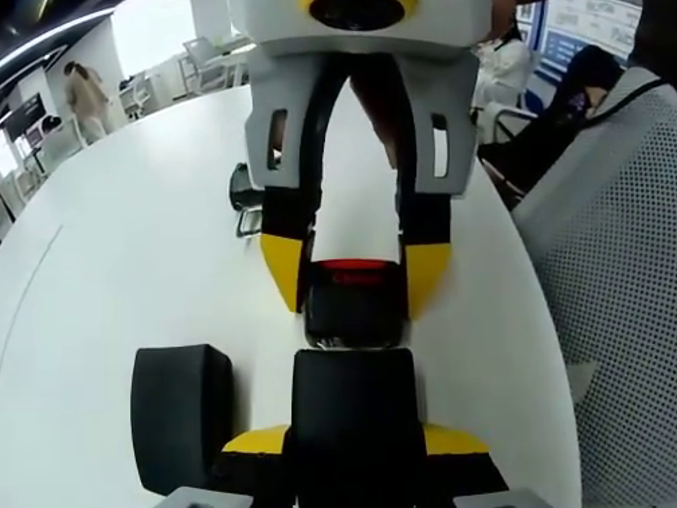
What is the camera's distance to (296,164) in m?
0.119

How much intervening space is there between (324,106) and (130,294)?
18.6cm

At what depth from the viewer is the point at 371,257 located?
0.182 meters

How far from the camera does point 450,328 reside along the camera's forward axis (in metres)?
0.147

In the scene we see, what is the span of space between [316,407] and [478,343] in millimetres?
100

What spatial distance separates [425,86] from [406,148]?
31 millimetres

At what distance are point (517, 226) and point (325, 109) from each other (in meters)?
0.202

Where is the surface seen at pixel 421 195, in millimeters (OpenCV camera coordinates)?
(37, -27, 124)

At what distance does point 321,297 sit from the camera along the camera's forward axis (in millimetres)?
141

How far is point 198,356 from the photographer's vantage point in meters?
0.115

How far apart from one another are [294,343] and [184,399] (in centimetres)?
6.6

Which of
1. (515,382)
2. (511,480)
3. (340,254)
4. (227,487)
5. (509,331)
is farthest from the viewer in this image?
(340,254)

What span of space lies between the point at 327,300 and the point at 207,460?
96 mm

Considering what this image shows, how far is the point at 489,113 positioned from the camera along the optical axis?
2.682 ft

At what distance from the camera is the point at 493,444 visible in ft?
0.337

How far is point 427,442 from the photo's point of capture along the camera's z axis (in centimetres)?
7.9

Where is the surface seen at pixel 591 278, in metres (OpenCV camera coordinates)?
(0.184, 0.011, 0.146)

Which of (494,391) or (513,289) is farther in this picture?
(513,289)

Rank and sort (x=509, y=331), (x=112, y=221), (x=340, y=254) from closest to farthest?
1. (x=509, y=331)
2. (x=340, y=254)
3. (x=112, y=221)

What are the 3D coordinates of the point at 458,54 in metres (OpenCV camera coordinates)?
(0.046, -0.082, 0.086)

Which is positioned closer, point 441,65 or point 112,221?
point 441,65

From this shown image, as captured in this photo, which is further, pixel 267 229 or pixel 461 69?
pixel 267 229

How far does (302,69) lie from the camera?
0.098 m
